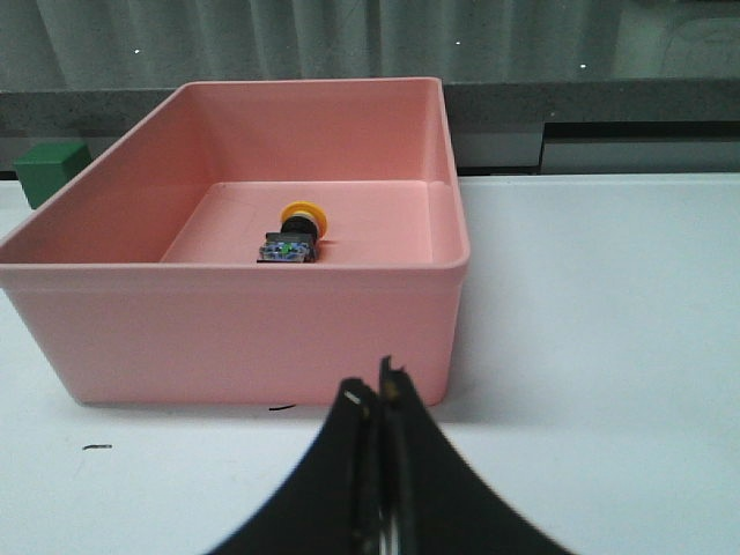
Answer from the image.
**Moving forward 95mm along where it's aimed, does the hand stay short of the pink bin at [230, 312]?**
Yes

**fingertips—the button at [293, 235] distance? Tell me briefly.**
316mm, roughly.

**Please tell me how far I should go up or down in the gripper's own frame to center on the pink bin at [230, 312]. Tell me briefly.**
The gripper should go 51mm down.

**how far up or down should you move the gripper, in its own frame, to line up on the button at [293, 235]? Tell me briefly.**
The gripper should go 57mm down.

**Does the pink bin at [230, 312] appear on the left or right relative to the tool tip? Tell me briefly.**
Left, I think.

